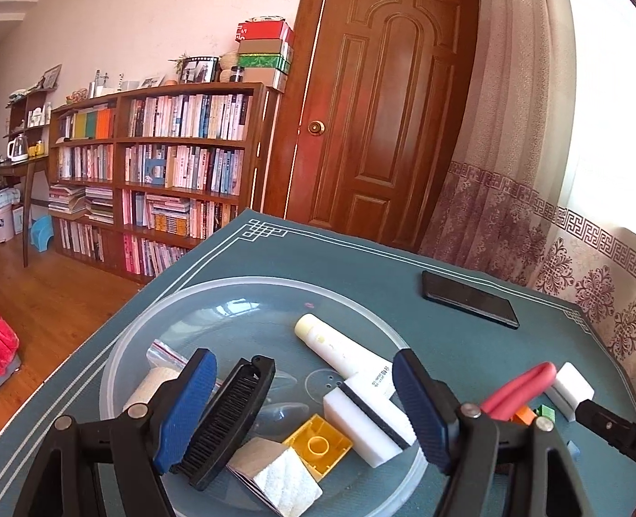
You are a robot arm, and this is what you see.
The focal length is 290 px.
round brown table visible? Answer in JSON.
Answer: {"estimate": false}
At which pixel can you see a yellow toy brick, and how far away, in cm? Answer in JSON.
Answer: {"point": [319, 445], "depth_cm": 14}
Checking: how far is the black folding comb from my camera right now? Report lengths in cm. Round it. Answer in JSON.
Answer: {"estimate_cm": 14}
